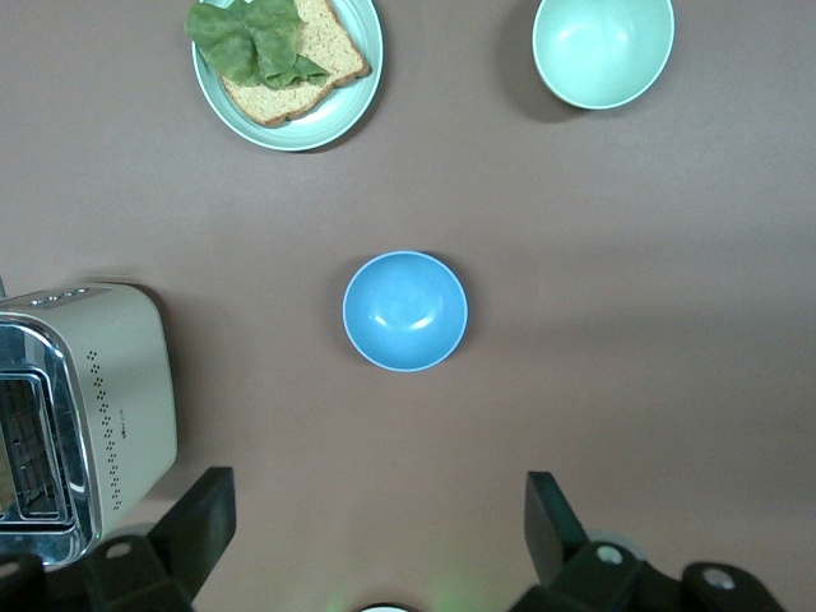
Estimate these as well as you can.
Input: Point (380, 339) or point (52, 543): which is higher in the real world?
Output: Point (52, 543).
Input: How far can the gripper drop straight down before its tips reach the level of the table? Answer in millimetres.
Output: 434 millimeters.
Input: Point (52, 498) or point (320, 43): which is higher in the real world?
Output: Point (52, 498).
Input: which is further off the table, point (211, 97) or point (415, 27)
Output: Point (211, 97).
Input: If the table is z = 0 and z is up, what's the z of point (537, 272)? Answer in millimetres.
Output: 0 millimeters.
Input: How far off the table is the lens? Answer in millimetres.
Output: 581 millimeters.
